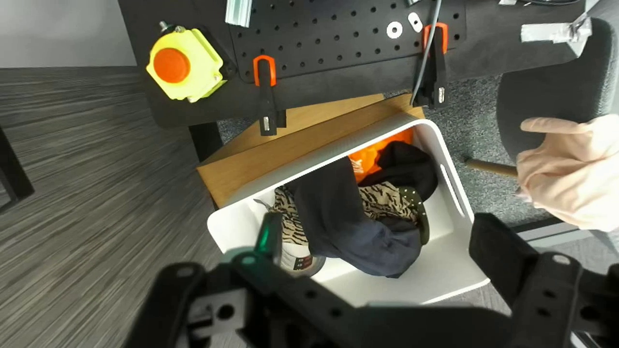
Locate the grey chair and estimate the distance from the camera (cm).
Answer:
(537, 92), 66.3 cm

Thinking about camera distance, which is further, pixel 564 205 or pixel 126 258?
pixel 126 258

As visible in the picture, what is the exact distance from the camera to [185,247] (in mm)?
922

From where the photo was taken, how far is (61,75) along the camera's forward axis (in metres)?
0.64

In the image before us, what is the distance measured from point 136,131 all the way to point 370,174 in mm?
557

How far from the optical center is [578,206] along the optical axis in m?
0.54

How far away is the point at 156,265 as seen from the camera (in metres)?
0.78

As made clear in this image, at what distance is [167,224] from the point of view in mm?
860

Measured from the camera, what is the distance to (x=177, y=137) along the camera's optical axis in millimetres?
1028

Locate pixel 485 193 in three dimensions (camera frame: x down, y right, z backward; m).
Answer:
(0.066, 0.660, -1.342)

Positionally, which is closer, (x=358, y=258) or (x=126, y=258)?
(x=358, y=258)

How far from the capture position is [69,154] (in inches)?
24.05

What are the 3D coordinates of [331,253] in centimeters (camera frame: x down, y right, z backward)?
(12.2, 3.4, -55.7)

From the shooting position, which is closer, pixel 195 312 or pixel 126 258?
pixel 195 312

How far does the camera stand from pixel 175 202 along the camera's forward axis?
0.93 meters

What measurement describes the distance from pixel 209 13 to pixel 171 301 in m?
0.46

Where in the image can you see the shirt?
(575, 169)

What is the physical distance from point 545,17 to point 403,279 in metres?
0.46

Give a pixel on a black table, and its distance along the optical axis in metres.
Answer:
[333, 87], 0.499 metres

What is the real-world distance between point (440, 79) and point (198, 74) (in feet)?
1.02
